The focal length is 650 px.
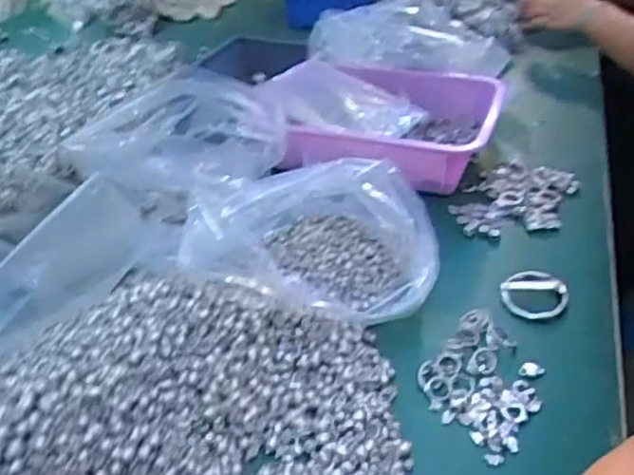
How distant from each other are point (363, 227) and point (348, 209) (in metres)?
0.026

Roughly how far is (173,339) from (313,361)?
117 millimetres

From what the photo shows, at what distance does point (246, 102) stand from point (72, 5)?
80.4 cm

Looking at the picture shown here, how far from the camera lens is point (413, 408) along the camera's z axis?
1.675 feet

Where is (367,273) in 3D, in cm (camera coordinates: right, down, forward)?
(4.8, 3.4, 61.3)

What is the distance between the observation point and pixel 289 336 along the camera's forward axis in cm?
54.9

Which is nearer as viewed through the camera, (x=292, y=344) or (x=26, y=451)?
(x=26, y=451)

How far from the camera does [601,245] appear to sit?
0.659m

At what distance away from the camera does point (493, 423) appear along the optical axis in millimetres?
493

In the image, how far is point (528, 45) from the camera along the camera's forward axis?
0.888 meters

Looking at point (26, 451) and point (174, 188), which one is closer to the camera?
point (26, 451)

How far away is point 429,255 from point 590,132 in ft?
1.483

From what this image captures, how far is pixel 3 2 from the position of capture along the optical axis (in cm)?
255.0

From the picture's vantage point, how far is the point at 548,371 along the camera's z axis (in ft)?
1.731

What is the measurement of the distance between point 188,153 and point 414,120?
282mm

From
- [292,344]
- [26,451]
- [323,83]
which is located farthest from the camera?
[323,83]

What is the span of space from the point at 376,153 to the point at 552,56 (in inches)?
14.40

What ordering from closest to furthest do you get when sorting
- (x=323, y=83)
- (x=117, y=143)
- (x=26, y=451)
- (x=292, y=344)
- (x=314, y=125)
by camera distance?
(x=26, y=451) < (x=292, y=344) < (x=117, y=143) < (x=314, y=125) < (x=323, y=83)

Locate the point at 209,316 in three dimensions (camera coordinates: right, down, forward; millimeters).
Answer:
(-89, 66, 535)

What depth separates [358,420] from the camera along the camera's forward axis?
0.494 m

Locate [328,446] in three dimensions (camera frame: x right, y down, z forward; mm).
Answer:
(9, 155, 478)

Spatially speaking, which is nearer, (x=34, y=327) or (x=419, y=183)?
(x=34, y=327)

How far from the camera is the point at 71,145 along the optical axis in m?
0.691
